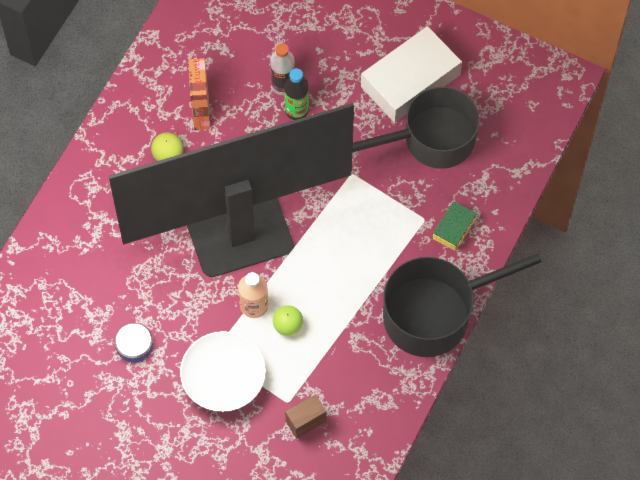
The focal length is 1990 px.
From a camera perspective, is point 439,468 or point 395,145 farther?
point 439,468

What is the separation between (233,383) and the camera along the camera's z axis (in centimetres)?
446.1

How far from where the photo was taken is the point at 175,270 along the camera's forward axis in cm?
458.0

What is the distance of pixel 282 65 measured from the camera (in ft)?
15.26

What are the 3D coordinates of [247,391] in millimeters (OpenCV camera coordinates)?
(-161, 337, 4443)

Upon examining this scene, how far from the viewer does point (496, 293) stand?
5575 millimetres

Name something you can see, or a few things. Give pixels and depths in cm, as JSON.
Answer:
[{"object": "bowl", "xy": [222, 371], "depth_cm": 447.3}, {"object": "sponge", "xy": [454, 225], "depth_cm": 459.2}]

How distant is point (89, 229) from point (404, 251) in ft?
2.40

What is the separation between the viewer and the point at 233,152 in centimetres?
422.7

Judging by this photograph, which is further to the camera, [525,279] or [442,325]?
[525,279]

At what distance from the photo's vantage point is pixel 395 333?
14.577ft

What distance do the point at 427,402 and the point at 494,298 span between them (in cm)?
116.4

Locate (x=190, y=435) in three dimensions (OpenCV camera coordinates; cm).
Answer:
(-28.7, 43.3, 441.5)

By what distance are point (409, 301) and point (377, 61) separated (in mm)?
631

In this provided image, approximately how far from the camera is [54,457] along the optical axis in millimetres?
4394

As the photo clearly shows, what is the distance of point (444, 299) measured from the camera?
4548mm

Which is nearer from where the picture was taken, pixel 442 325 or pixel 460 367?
pixel 442 325

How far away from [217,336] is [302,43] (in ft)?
2.63
